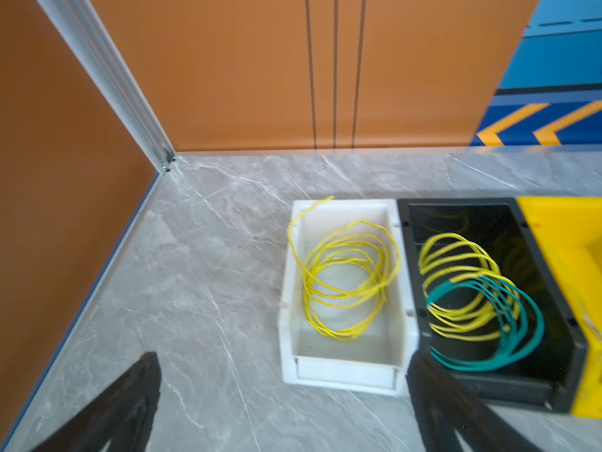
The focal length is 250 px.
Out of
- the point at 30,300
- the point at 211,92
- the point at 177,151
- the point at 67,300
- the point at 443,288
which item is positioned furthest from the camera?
the point at 177,151

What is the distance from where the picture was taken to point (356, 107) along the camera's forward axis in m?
0.442

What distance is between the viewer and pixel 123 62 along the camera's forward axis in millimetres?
412

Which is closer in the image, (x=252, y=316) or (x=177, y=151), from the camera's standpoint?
(x=252, y=316)

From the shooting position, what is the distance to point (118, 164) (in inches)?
17.54

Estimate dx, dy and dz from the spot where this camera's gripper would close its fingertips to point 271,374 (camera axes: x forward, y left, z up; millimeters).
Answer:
(190, 28, -106)

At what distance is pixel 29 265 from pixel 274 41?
44.9 centimetres

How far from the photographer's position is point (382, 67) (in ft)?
1.274

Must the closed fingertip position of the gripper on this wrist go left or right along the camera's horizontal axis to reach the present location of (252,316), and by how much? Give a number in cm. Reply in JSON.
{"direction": "left", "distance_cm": 5.6}

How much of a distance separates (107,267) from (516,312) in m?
0.572

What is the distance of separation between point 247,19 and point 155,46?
164 millimetres

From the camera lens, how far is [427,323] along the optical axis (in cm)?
22.3

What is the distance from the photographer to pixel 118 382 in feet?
0.235

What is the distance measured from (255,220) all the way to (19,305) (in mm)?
323

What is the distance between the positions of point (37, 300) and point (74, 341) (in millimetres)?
74

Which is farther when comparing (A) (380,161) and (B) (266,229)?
(A) (380,161)

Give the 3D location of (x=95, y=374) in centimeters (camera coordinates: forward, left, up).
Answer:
(30.0, 25.6, -17.2)

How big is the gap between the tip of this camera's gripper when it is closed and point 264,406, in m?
0.219

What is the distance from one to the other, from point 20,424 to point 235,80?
20.76 inches

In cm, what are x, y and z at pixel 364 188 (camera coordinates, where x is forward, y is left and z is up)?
(41.8, -10.2, 5.7)

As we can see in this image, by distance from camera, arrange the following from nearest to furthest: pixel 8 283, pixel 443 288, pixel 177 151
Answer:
pixel 443 288, pixel 8 283, pixel 177 151

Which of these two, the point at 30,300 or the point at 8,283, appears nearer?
the point at 8,283

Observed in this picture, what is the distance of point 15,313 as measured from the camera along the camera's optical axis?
0.301 metres

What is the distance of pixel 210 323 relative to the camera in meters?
0.321

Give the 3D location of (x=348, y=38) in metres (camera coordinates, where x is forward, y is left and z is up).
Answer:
(0.361, -0.067, 0.250)

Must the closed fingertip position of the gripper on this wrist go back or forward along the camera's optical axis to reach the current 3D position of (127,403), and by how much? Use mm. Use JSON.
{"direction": "back", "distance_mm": 25}

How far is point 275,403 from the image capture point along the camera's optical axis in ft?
0.885
